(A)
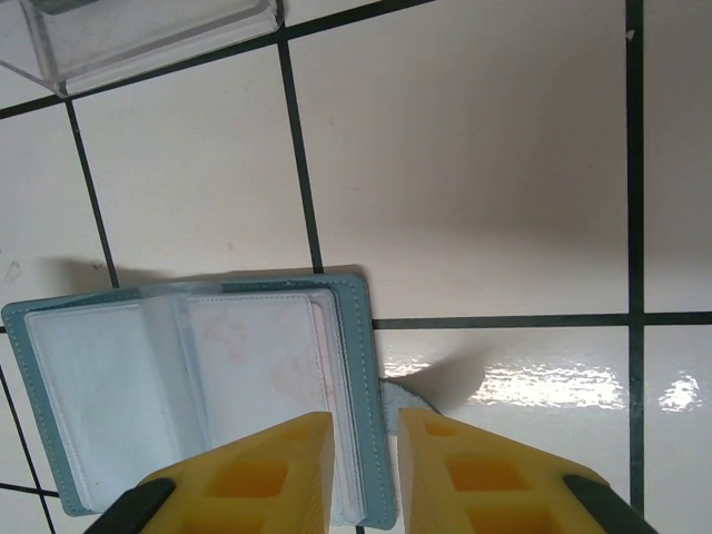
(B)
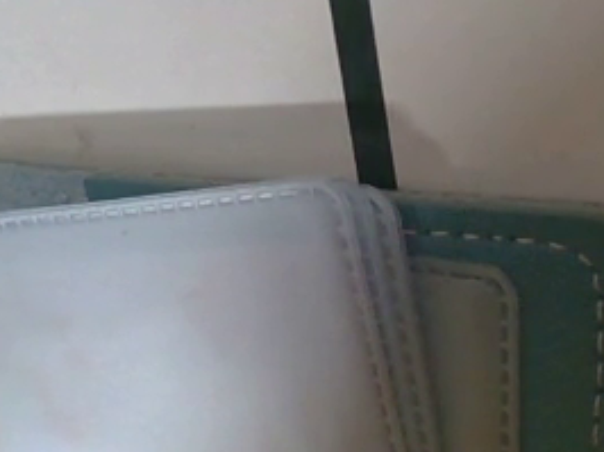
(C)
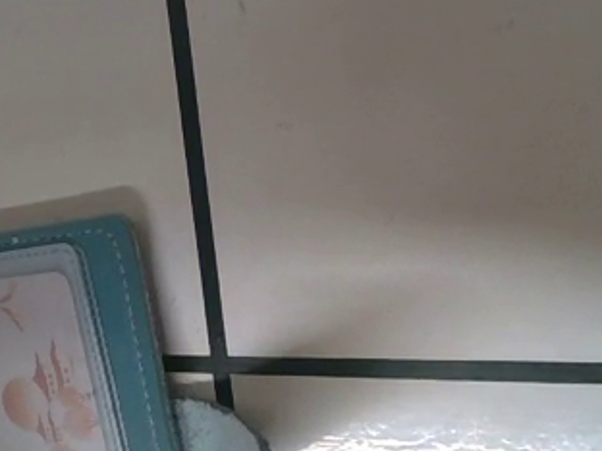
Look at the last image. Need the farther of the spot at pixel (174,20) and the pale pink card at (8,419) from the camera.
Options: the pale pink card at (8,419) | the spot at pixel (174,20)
the pale pink card at (8,419)
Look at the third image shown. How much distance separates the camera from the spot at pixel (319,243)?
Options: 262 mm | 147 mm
147 mm
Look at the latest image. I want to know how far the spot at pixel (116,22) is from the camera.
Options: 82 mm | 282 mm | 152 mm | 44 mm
152 mm
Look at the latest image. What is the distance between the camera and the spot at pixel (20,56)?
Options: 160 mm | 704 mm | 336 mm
160 mm
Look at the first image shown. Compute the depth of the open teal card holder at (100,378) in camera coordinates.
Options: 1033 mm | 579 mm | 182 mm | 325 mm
182 mm
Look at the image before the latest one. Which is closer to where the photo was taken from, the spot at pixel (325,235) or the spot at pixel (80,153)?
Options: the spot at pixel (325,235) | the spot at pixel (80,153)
the spot at pixel (325,235)
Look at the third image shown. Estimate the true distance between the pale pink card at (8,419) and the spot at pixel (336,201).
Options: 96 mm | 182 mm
96 mm
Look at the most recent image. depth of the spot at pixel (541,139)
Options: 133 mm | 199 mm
133 mm
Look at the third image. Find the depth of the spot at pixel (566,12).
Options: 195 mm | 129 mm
129 mm
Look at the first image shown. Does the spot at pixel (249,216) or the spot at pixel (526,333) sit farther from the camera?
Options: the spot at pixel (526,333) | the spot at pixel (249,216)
the spot at pixel (249,216)
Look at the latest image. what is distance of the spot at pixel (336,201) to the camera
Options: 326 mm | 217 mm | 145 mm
145 mm
